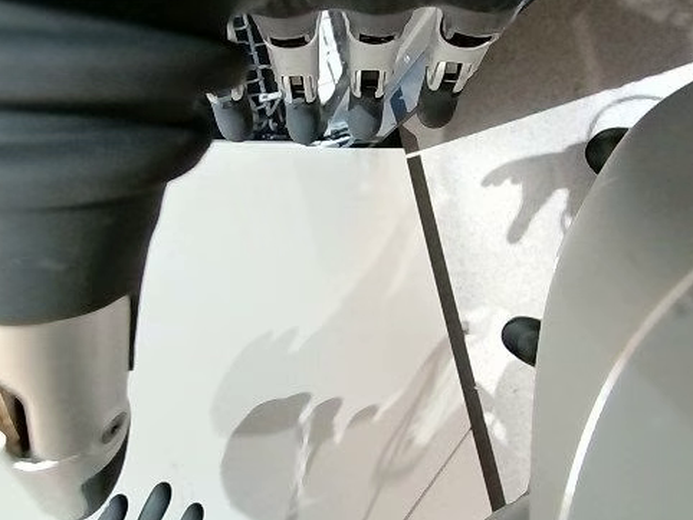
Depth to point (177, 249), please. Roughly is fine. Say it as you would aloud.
thirty-three centimetres
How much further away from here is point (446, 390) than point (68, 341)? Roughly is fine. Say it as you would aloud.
sixty-two centimetres
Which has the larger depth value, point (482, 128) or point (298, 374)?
point (482, 128)
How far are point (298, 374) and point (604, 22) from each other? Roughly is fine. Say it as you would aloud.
fifty-eight centimetres
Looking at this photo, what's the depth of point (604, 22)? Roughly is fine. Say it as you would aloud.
sixty-one centimetres
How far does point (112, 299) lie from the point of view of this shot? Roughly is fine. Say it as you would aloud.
six centimetres
